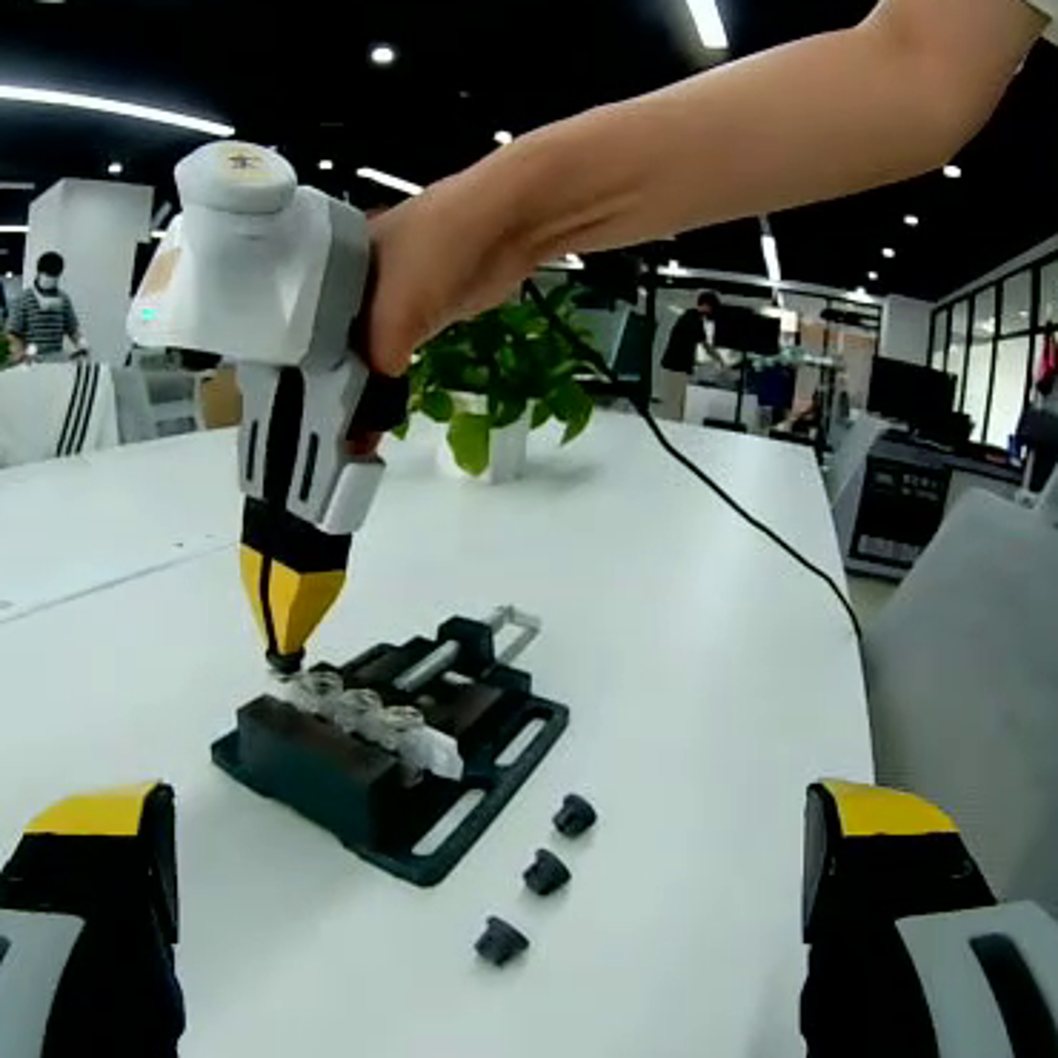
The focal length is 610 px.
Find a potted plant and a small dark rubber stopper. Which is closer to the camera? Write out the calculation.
Potted plant: pixel (498, 376), depth ≈ 82.7 cm
Small dark rubber stopper: pixel (498, 942), depth ≈ 18.2 cm
Comparison: 18.2 < 82.7
Closer: small dark rubber stopper
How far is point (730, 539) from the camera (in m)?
0.713
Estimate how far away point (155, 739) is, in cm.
28.5
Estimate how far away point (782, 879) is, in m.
0.217
